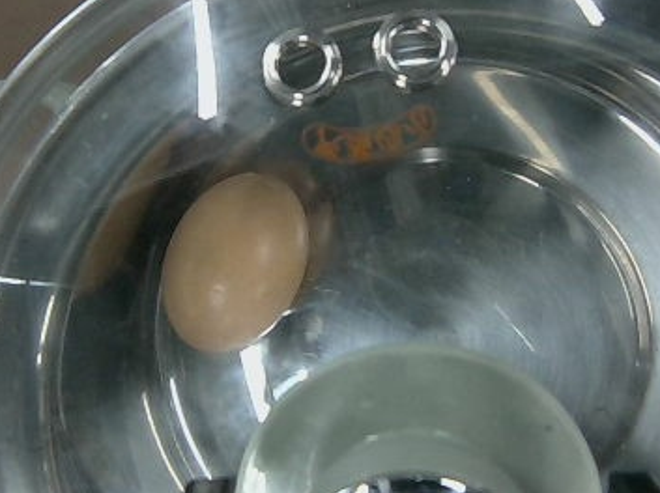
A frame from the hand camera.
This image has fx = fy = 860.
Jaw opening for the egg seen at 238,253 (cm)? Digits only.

4.1

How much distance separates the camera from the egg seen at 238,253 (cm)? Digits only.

24.5

